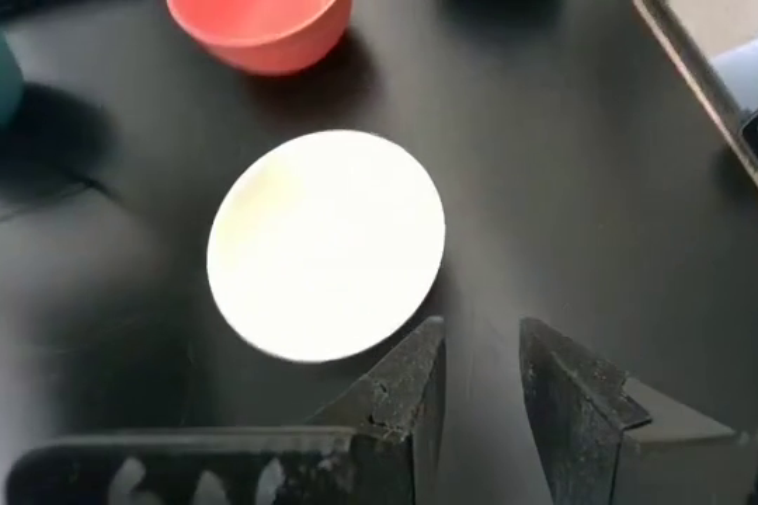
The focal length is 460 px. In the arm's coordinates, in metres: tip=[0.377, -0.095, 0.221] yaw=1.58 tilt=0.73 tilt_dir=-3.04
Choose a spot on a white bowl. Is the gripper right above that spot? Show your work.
White bowl: pixel (326, 246)
Where the gripper would land: (483, 401)
Gap right in the image ≈ -0.100 m
Gap up in the image ≈ 0.094 m
Image right, in the arm's axes = (cos(yaw), sin(yaw)) = (cos(1.58), sin(1.58)) = (-0.009, 1.000)
Image up, in the arm's axes = (-sin(yaw), cos(yaw)) = (-1.000, -0.009)
Move = gap right * image right + gap up * image up = -0.100 * (-0.009, 1.000) + 0.094 * (-1.000, -0.009) = (-0.093, -0.101) m
New position = tip + move = (0.377, -0.095) + (-0.093, -0.101) = (0.284, -0.196) m
Length of the move = sqrt((-0.093)^2 + (-0.101)^2) = 0.137 m
Lined up (within 0.02 m)? 0.137 >= 0.02, so no
